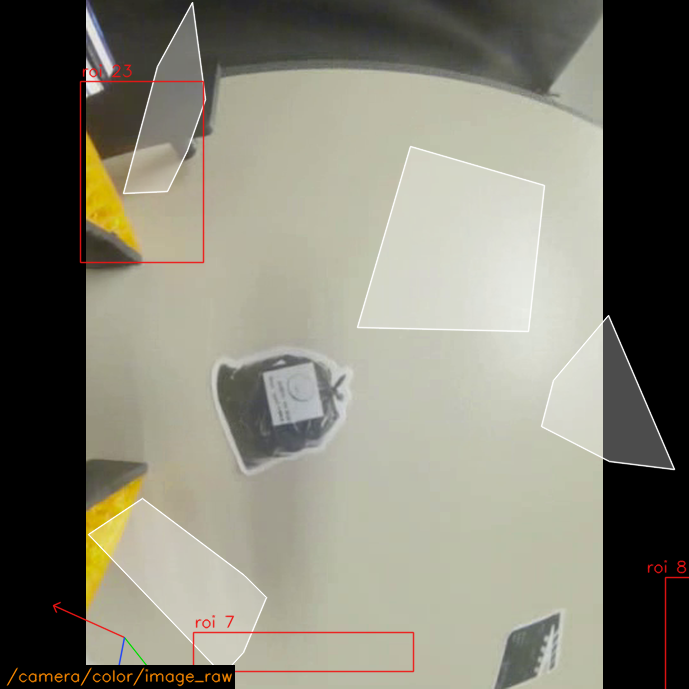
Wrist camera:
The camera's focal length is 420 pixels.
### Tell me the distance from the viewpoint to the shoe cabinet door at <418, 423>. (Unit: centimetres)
15.8 cm

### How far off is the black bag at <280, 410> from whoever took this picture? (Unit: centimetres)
15.0 cm

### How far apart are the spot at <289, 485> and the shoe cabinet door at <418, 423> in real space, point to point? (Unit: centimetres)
6.2 cm

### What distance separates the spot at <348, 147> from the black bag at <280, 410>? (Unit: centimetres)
11.4 cm

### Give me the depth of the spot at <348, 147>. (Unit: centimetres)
16.5 cm

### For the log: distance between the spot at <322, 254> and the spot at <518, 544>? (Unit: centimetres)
16.2 cm

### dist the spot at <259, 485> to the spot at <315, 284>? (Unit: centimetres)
7.9 cm

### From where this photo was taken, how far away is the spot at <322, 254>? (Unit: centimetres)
15.8 cm

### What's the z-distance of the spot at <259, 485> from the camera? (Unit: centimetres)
14.5 cm

